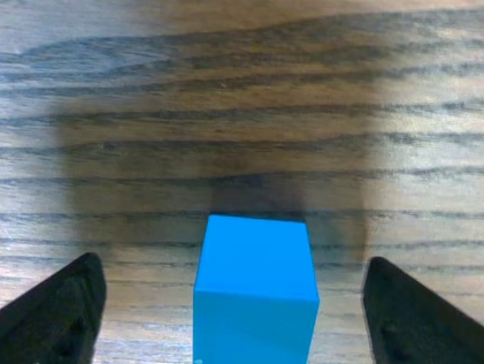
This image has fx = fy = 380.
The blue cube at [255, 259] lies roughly 0.019 metres from the fingertips.
